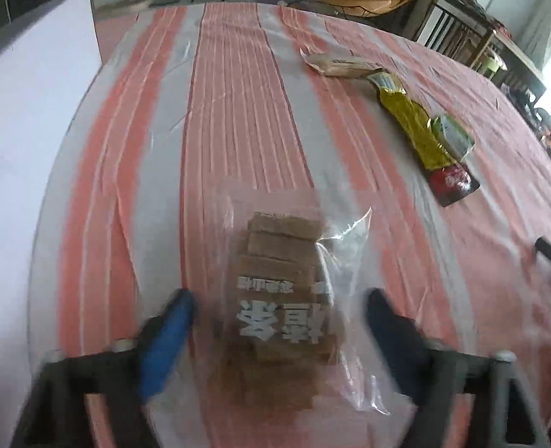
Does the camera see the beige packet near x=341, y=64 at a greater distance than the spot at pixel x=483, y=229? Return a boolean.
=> True
